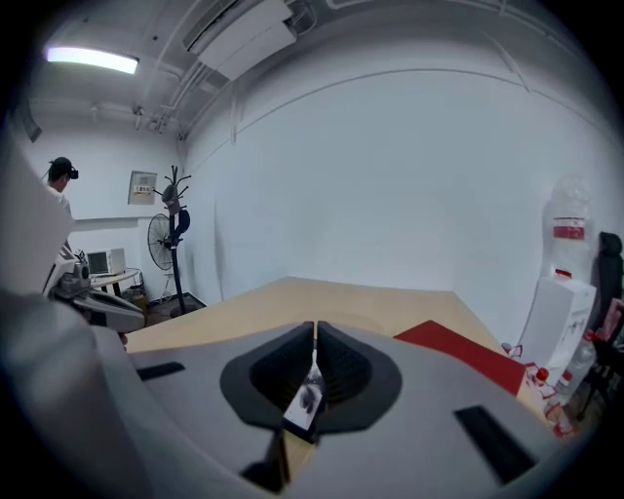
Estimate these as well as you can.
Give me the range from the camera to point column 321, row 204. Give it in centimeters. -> Roughly 84.6 centimeters.
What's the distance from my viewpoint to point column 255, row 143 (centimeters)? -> Roughly 103.6 centimeters.
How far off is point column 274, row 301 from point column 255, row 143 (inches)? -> Roughly 49.0 inches.
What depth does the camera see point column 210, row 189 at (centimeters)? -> Roughly 140.0 centimeters.
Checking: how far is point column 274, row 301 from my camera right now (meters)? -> Roughly 0.613 meters.
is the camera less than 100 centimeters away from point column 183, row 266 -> No.
